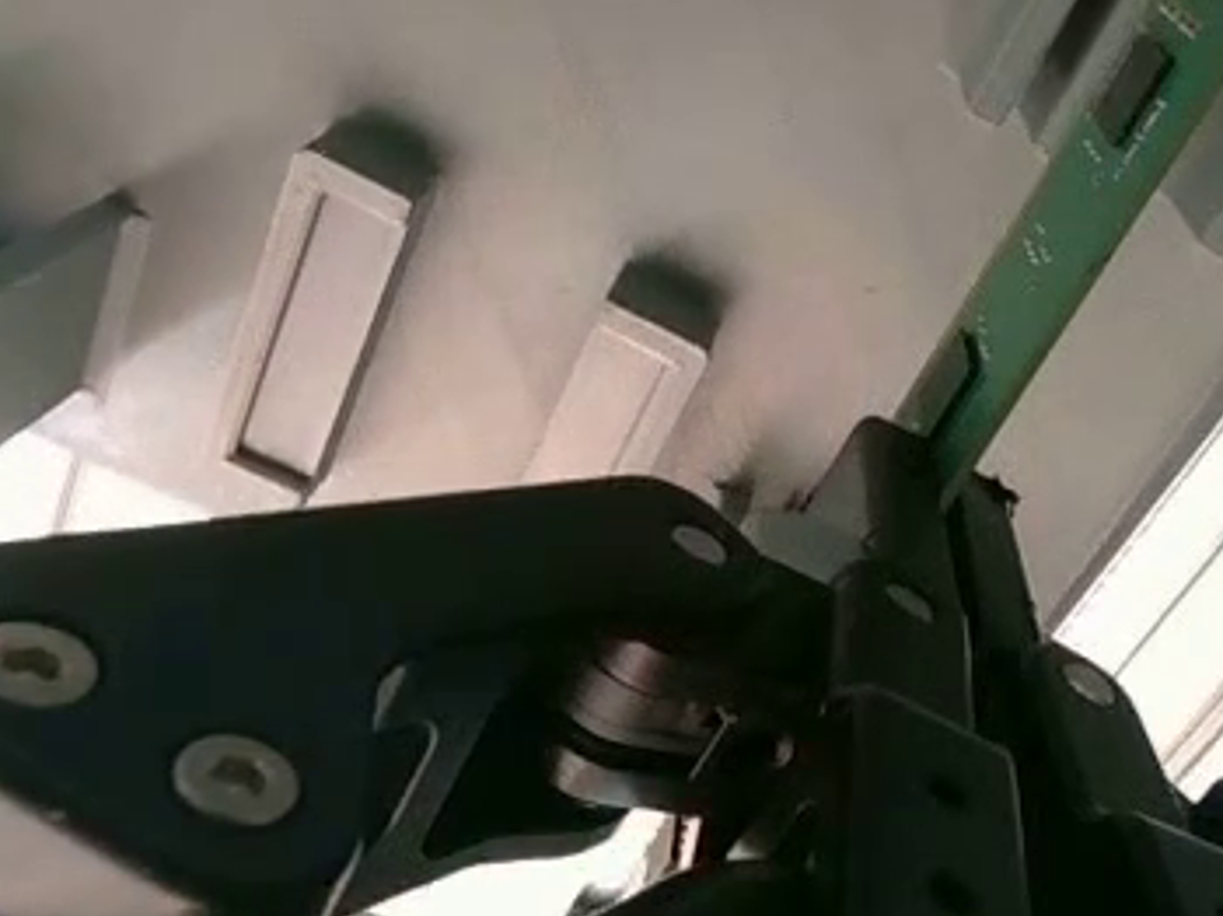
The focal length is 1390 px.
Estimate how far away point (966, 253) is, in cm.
20.8
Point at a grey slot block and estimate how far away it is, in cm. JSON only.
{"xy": [354, 190], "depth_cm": 19.7}
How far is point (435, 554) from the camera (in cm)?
9.9
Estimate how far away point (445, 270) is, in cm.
21.3
